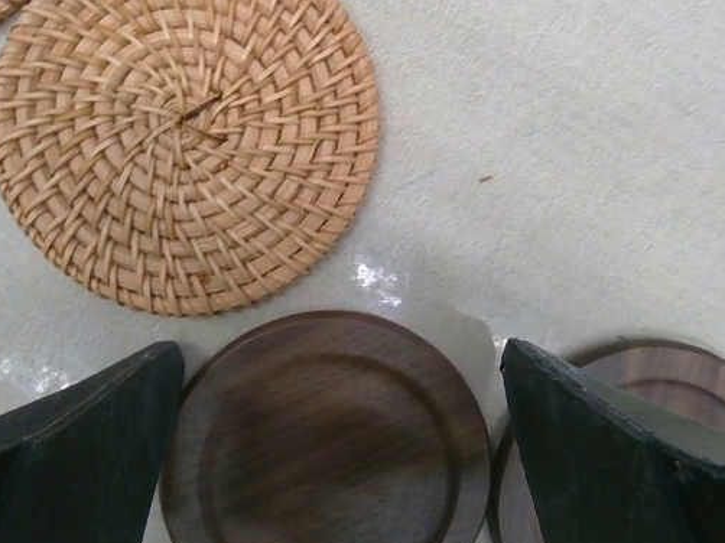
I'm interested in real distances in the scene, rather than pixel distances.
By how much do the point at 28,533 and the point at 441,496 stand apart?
107 mm

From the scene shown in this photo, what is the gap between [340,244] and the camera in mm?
155

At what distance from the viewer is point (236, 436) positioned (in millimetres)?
148

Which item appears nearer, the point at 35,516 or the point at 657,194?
the point at 35,516

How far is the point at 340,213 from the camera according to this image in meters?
0.15

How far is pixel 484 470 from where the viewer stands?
15.6 cm

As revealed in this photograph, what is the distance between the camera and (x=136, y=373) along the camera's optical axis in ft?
0.39

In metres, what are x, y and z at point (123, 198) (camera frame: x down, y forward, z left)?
(-0.019, 0.143, 0.061)

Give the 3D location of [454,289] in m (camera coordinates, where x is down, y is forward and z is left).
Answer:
(0.005, 0.159, -0.025)

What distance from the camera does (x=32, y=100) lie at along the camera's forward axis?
5.53 inches

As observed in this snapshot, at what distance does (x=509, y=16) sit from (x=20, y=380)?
0.17 m

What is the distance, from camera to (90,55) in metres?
0.14

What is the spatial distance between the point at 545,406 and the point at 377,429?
5.0 centimetres

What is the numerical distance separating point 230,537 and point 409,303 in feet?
0.26

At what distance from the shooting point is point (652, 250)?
165mm

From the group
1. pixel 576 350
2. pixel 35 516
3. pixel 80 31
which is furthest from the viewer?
pixel 576 350

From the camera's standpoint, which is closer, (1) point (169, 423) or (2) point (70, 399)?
(2) point (70, 399)
